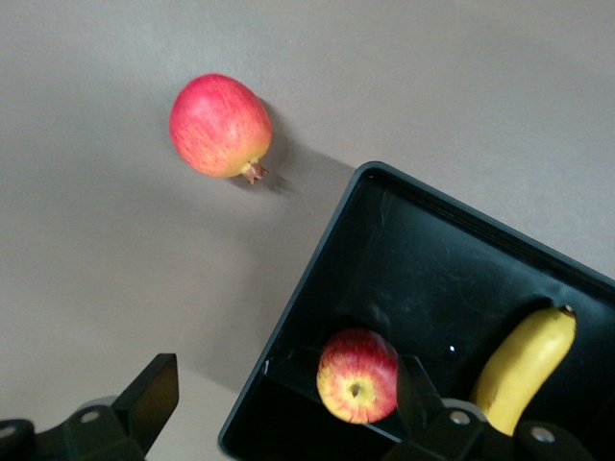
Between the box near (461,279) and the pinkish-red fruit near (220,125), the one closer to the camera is the pinkish-red fruit.
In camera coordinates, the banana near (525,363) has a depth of 303 millimeters.
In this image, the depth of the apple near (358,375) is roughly 291 millimeters.
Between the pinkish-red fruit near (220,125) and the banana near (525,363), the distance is 304 millimeters.
